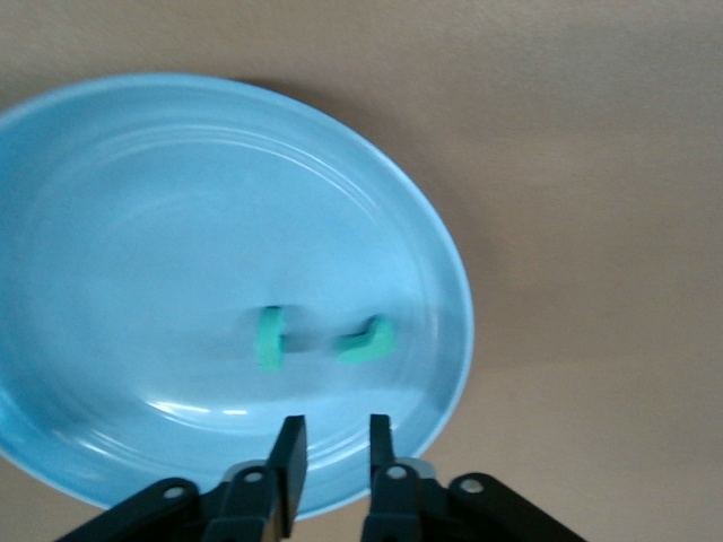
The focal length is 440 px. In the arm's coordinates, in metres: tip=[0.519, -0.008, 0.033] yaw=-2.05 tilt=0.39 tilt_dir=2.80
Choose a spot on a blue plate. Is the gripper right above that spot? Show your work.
Blue plate: pixel (174, 206)
Where the gripper would land: (336, 376)
Gap right in the image ≈ -0.054 m
Gap up in the image ≈ 0.082 m
Image right, in the arm's axes = (cos(yaw), sin(yaw)) = (cos(-2.05), sin(-2.05)) = (-0.461, -0.887)
Image up, in the arm's axes = (-sin(yaw), cos(yaw)) = (0.887, -0.461)
Move = gap right · image right + gap up · image up = -0.054 · (-0.461, -0.887) + 0.082 · (0.887, -0.461) = (0.098, 0.010) m
New position = tip + move = (0.519, -0.008) + (0.098, 0.010) = (0.617, 0.002) m
Length of the move = √(0.098² + 0.010²) = 0.099 m
Lined up (within 0.02 m)? 0.099 ≥ 0.02, so no
